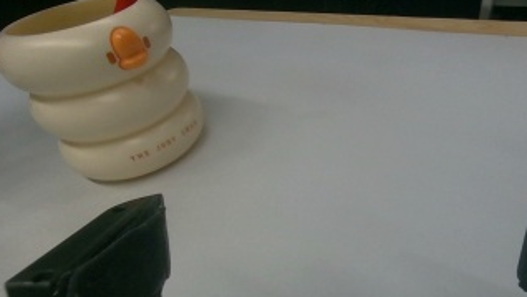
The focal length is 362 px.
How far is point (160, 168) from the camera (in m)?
0.247
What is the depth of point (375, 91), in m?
0.294
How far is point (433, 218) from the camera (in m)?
0.187
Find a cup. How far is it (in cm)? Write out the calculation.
Location: (122, 97)
Edge pixels: (32, 114), (182, 60)
Span in the image = sqrt((182 - 32)**2 + (114 - 60)**2) = 159 px
Actual span ~ 9.6 cm
Distance from the camera = focal length * actual span / span in the image = 362 * 9.6 / 159 = 21.9 cm
